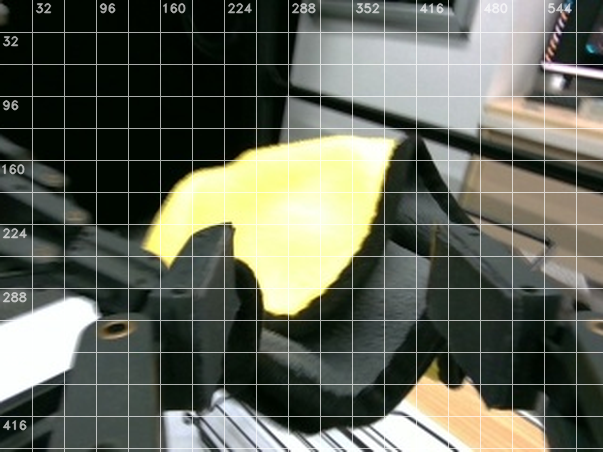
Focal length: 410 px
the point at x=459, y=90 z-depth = 1.29 m
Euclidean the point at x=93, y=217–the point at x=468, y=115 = 1.37 m
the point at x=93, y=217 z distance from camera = 1.53 m
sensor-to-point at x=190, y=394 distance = 0.07 m
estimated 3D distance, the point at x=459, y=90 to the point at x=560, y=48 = 0.48 m
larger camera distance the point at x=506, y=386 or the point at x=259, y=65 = The point at x=259, y=65
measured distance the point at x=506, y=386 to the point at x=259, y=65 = 1.50 m
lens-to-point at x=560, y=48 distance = 1.43 m
